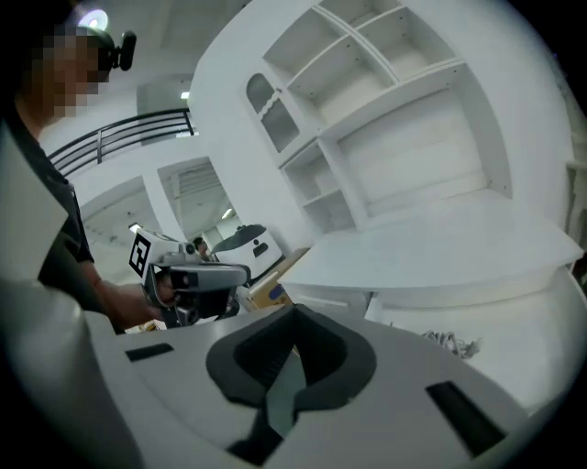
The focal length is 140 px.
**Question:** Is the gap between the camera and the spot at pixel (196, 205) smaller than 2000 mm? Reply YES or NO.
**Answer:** NO

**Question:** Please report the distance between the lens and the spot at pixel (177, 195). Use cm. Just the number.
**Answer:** 217.3

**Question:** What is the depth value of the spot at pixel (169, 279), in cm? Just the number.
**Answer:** 13.7

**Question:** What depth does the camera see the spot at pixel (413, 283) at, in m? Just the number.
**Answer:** 0.259

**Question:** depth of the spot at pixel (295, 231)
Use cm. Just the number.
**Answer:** 125.0

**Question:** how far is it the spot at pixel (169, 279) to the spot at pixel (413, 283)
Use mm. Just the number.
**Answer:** 462

